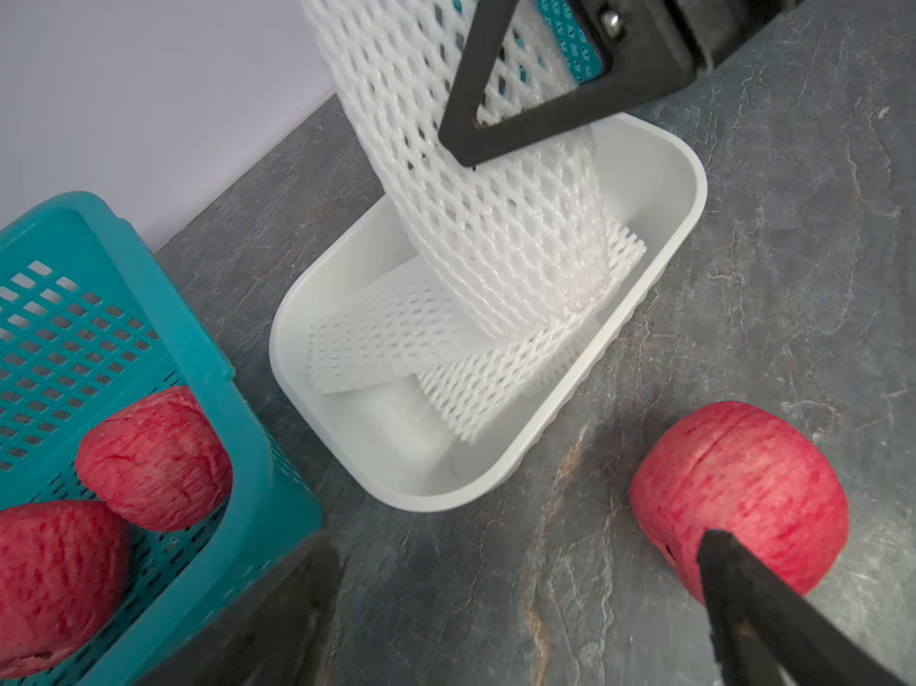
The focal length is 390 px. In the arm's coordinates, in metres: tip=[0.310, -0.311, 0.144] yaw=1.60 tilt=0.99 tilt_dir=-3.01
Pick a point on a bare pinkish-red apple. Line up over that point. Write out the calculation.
Bare pinkish-red apple: pixel (730, 472)
Going straight down, the gripper lands at: (549, 562)
Error right in the image ≈ 0.076 m
Error up in the image ≈ 0.027 m
Image right, in the arm's axes = (cos(yaw), sin(yaw)) = (cos(1.60), sin(1.60)) = (-0.029, 1.000)
Image up, in the arm's axes = (-sin(yaw), cos(yaw)) = (-1.000, -0.029)
Move = error right * image right + error up * image up = 0.076 * (-0.029, 1.000) + 0.027 * (-1.000, -0.029) = (-0.029, 0.075) m
New position = tip + move = (0.310, -0.311) + (-0.029, 0.075) = (0.281, -0.236) m
Distance to move = sqrt((-0.029)^2 + 0.075^2) = 0.080 m
Lined up before moving (within 0.02 m)? 0.080 >= 0.02, so no
